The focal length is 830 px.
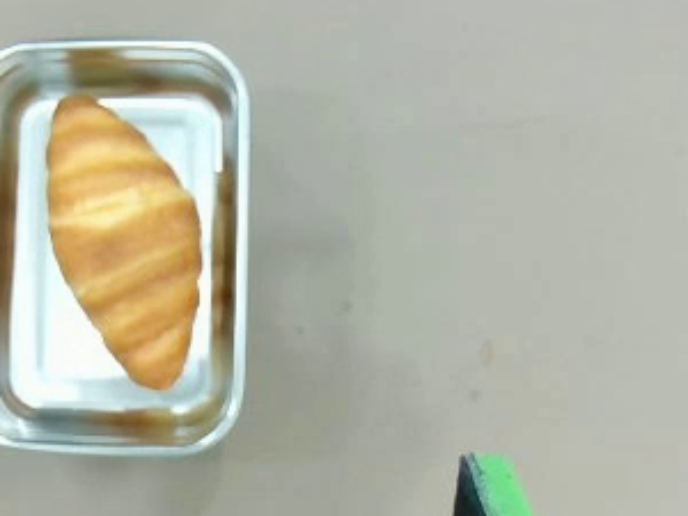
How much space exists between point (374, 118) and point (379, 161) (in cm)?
2.3

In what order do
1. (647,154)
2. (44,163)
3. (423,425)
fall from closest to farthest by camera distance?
(44,163)
(423,425)
(647,154)

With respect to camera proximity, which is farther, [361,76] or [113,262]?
[361,76]

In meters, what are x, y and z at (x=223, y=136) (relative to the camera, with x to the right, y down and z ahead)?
(-0.059, -0.060, 0.407)

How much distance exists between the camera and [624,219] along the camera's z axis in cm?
44.9

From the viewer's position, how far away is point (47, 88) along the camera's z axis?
378mm

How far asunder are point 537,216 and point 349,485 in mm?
172

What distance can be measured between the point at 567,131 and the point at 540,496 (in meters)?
0.20

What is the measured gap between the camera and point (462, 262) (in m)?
0.43

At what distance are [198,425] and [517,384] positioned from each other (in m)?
0.17

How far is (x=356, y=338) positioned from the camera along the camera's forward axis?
0.42 m

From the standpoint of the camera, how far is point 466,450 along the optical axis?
1.403ft

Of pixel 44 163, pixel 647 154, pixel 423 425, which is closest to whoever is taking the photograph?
pixel 44 163

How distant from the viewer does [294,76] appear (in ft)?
1.39

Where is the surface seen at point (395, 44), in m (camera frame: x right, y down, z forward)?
(0.029, -0.113, 0.433)

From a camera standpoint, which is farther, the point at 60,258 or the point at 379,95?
the point at 379,95

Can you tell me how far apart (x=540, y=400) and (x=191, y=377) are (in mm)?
184

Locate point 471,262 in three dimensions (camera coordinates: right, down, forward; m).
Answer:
(0.067, 0.002, 0.433)

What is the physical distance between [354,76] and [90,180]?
15.0 cm

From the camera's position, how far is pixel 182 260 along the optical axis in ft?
1.23

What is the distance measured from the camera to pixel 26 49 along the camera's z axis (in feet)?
1.13

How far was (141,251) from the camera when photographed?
360mm

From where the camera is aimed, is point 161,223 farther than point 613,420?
No
